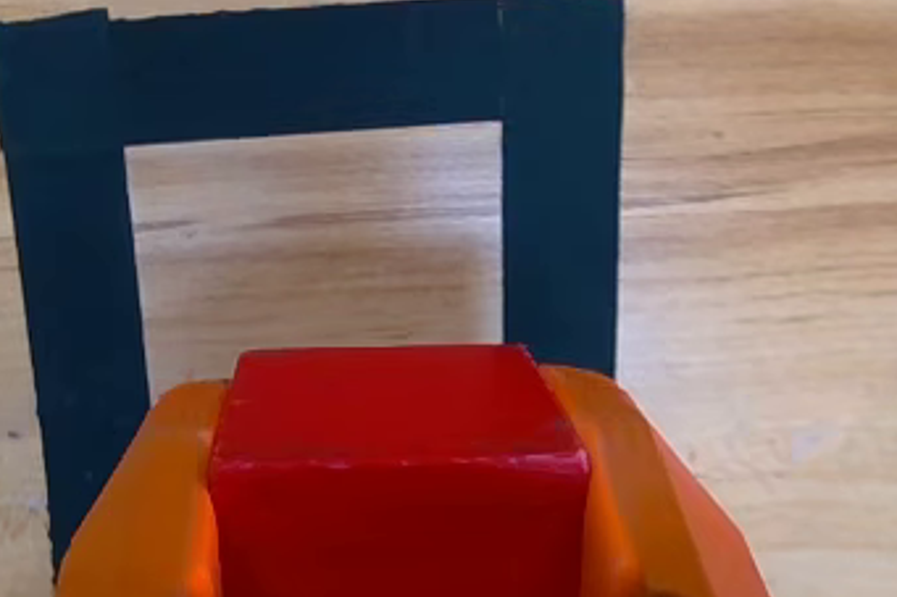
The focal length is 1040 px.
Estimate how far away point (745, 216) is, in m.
0.17
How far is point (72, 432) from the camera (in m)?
0.18
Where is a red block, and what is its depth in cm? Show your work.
Position in the image: (395, 490)
Edge pixels: (217, 516), (582, 516)
Size in the image = 582 - 217 = 365 px
True size ≈ 3.9 cm
Distance from the camera = focal length * true size / size in the image = 1040 * 3.9 / 365 = 11.1 cm
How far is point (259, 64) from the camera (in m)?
0.17
